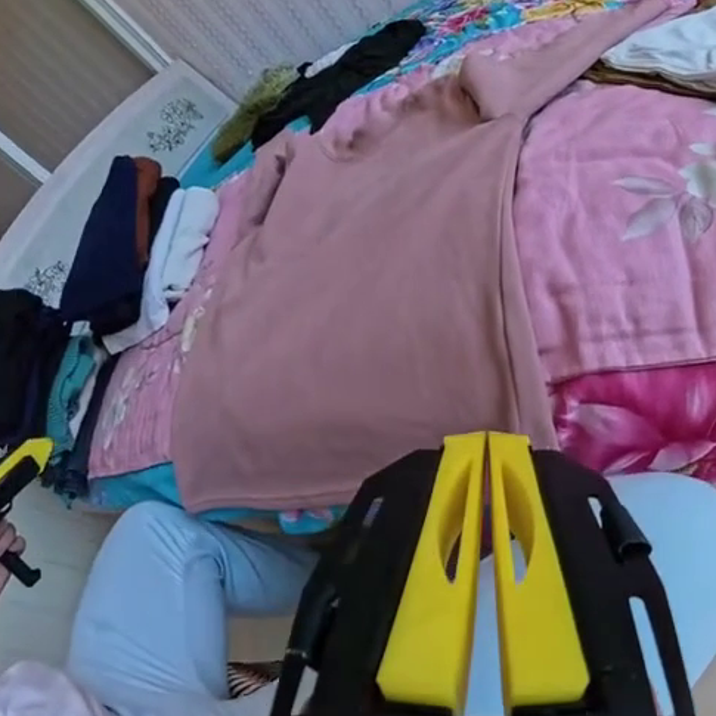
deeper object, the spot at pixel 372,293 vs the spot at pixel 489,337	The spot at pixel 372,293.
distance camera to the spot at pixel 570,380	0.257 m.
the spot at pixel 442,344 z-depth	0.323 m.
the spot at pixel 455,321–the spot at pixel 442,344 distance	0.022 m.
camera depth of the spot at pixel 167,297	0.819 m.
